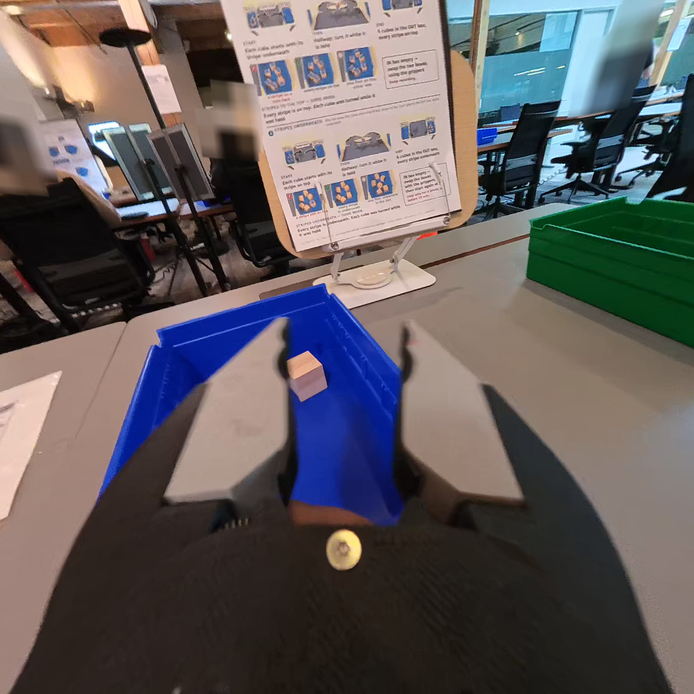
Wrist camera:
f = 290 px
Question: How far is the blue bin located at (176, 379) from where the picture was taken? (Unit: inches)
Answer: Roughly 13.1 inches from the viewpoint.

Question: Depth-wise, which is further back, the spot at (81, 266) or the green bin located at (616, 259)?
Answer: The spot at (81, 266), it's more distant.

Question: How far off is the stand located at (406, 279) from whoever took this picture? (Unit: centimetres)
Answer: 59.4 centimetres, roughly.

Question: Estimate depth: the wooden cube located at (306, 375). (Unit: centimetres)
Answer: Approximately 34.3 centimetres.

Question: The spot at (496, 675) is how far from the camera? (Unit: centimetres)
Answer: About 3.8 centimetres from the camera.

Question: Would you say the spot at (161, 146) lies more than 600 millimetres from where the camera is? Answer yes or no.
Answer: yes

